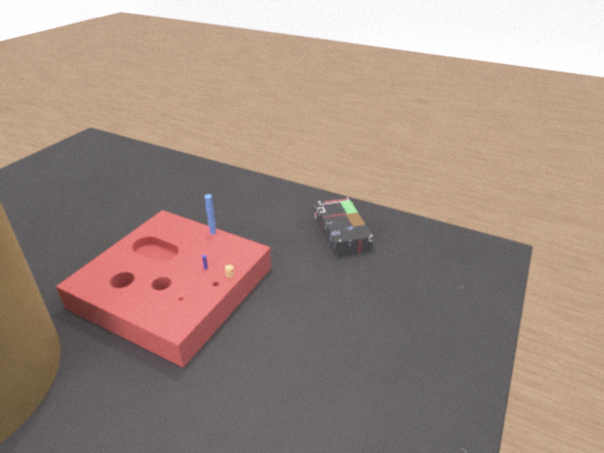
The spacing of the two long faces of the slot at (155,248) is 0.035 metres.
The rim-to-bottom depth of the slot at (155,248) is 0.013 metres.
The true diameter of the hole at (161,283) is 0.023 metres.
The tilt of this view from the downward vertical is 54°.
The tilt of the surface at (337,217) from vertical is 90°.
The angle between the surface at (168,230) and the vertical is 90°.
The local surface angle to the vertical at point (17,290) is 1°.
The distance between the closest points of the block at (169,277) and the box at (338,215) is 0.086 metres.
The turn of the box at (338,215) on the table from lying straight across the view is 75°.
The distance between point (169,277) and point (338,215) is 0.247 metres.
